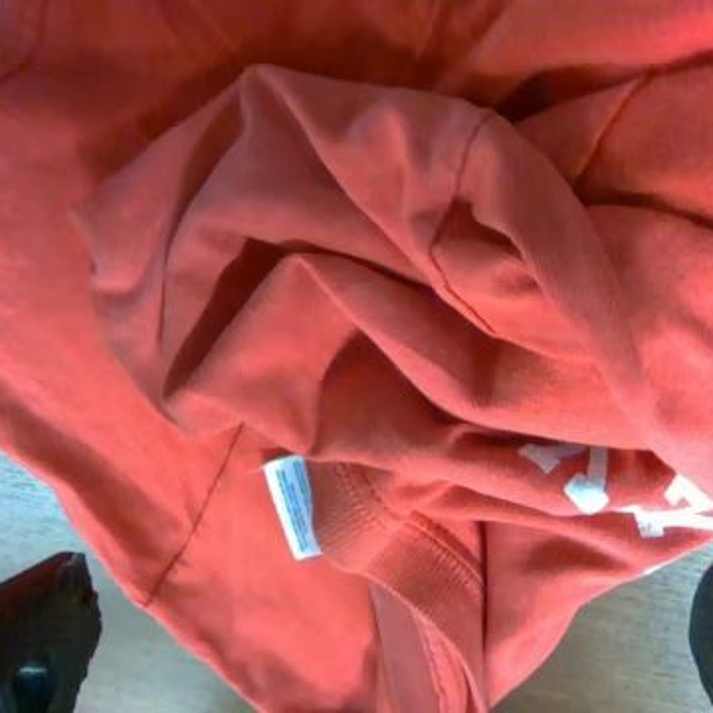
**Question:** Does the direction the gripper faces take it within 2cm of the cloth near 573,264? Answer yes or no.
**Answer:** no

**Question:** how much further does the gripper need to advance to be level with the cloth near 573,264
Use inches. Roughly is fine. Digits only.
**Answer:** 2

